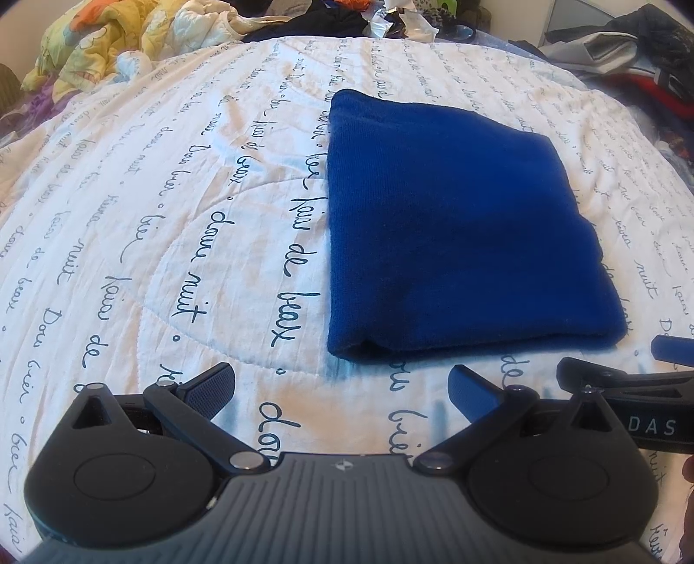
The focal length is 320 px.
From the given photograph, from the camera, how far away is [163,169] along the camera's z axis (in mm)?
265

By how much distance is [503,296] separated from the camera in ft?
0.526

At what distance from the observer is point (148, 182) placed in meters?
0.254

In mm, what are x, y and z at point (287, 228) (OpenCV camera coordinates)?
(-38, -43, 220)

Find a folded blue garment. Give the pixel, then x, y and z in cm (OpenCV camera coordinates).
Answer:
(455,226), at (6.7, -3.7, 17.9)

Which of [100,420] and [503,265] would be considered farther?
[503,265]

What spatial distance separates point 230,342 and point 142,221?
143mm

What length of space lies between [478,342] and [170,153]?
32.7 centimetres

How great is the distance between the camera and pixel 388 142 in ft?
0.756

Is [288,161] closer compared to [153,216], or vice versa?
[153,216]

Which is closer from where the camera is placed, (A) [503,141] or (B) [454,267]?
(B) [454,267]

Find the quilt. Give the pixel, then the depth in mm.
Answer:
[181, 226], 223 mm

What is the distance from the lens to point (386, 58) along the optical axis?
0.469 metres

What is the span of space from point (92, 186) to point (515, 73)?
782 millimetres

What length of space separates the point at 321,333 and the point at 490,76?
23.47 inches

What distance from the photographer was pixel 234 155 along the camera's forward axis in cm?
27.2

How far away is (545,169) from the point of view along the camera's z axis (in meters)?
0.215

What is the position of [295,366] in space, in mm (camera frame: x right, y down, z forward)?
(-24, 41, 168)

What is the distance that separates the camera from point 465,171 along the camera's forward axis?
0.691ft
